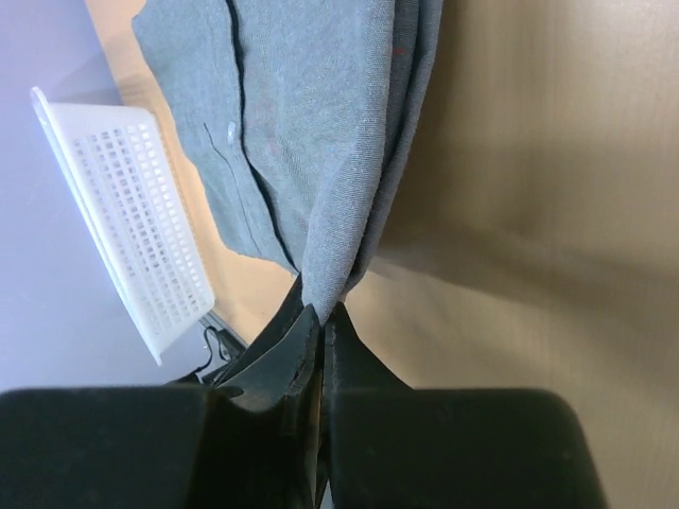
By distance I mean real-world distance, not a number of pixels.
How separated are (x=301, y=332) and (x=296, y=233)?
124mm

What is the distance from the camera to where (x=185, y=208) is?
530 mm

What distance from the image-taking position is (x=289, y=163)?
0.202 m

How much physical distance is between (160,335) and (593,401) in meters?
0.498

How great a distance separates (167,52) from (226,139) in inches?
3.31

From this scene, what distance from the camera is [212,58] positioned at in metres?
0.232

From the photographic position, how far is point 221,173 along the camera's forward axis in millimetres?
279

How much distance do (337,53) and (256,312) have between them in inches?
14.26

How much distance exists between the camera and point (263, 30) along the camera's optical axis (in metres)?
0.188

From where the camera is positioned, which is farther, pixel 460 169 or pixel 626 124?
pixel 460 169

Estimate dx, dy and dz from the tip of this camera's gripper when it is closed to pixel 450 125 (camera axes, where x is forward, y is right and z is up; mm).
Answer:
(9, 46, 69)

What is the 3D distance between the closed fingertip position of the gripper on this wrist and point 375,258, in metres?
0.091

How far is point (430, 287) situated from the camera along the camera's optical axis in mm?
206

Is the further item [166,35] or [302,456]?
[166,35]

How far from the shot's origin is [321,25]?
0.154 metres

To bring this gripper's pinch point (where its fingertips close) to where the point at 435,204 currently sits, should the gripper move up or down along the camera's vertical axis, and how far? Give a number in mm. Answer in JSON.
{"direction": "up", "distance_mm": 42}

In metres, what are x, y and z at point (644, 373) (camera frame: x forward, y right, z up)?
(0.134, 0.098, -0.038)

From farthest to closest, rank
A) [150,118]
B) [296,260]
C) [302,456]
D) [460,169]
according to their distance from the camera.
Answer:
[150,118] > [296,260] > [460,169] > [302,456]

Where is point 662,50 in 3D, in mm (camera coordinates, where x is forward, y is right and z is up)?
(99, 77, 50)

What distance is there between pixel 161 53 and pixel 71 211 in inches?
19.06

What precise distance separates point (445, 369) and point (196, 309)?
0.430m

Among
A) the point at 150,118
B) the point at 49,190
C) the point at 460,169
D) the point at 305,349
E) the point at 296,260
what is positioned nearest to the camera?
the point at 305,349

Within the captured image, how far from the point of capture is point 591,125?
11.8cm

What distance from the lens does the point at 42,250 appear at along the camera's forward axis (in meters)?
0.646

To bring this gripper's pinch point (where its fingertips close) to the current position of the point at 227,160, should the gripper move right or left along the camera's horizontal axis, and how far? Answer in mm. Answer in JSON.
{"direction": "left", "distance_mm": 66}

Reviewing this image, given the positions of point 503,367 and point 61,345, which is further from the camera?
point 61,345

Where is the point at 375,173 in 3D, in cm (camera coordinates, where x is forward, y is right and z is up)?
(12.1, 1.0, 2.4)
